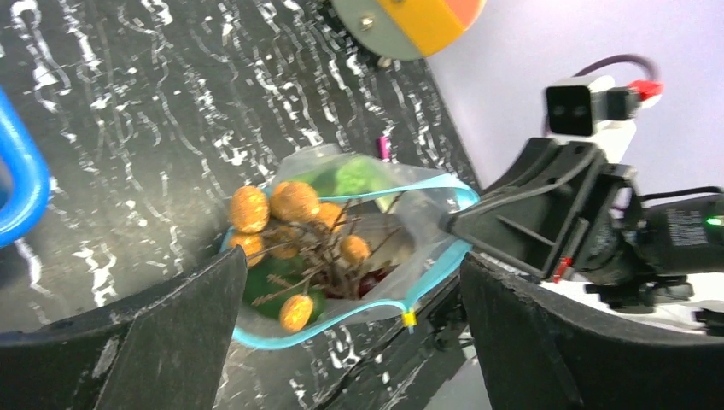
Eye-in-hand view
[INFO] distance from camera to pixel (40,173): 236 mm
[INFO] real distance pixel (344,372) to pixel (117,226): 326 mm
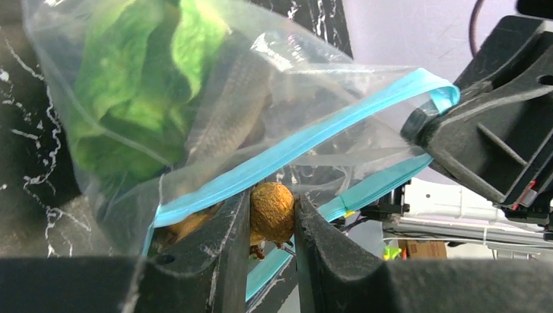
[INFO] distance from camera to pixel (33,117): 255 mm
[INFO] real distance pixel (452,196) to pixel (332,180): 454 mm
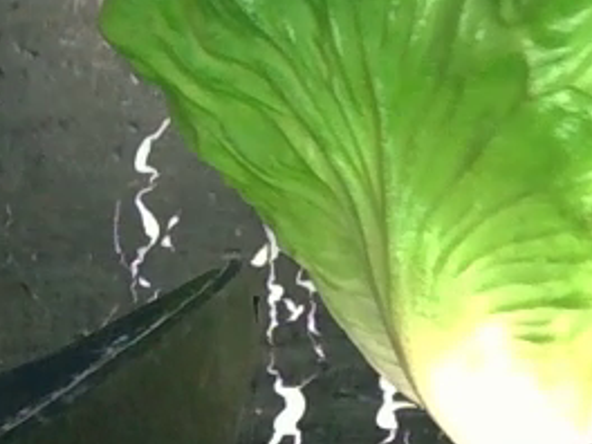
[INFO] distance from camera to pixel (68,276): 281 mm
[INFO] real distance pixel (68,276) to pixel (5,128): 45 mm
